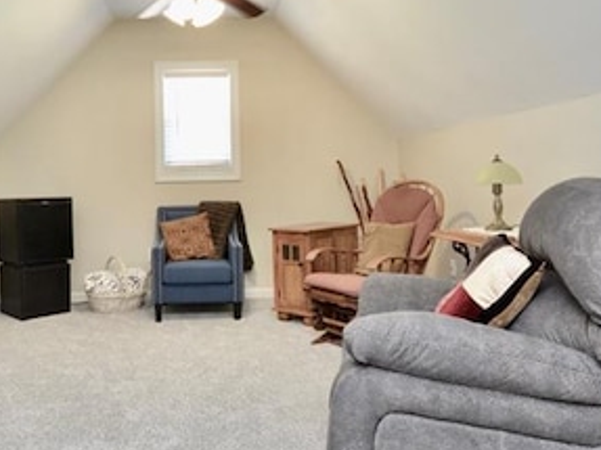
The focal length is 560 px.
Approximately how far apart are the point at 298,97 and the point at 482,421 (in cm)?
409

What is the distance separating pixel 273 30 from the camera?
205 inches

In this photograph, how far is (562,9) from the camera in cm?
251

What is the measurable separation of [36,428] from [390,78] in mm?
3340

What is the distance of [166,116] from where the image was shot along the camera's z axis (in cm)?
509

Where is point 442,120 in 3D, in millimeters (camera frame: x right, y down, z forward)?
(1057, -823, 4430)

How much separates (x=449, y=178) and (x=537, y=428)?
3054 mm

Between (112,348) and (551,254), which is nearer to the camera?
(551,254)

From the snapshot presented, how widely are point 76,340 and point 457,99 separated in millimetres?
3143

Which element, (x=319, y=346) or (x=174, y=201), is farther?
(x=174, y=201)

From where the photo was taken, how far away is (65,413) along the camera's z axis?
2686 mm

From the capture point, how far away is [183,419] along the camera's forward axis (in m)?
2.68

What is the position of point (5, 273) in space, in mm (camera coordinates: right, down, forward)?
(-2477, 399, 4450)

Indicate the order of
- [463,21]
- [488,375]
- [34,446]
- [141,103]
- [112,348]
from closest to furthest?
[488,375]
[34,446]
[463,21]
[112,348]
[141,103]

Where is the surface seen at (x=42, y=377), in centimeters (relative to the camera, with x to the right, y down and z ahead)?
(-149, 87, 314)

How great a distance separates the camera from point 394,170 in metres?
5.49

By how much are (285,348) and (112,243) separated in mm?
2153

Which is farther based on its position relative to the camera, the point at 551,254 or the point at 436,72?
the point at 436,72

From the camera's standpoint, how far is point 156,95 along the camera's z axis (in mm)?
5048

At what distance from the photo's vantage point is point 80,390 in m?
2.98

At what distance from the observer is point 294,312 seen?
4.55 metres

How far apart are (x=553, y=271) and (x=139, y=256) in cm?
388

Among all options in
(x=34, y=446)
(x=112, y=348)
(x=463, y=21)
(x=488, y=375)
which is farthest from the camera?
(x=112, y=348)
